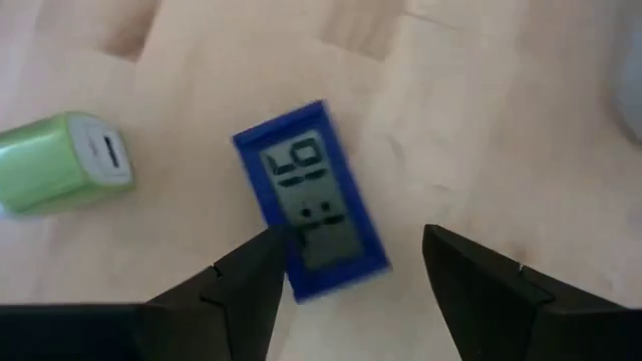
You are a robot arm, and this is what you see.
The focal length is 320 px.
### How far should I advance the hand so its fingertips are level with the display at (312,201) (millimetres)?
roughly 6 millimetres

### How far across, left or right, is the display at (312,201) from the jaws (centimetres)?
1.4 centimetres to the left

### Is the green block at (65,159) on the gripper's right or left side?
left

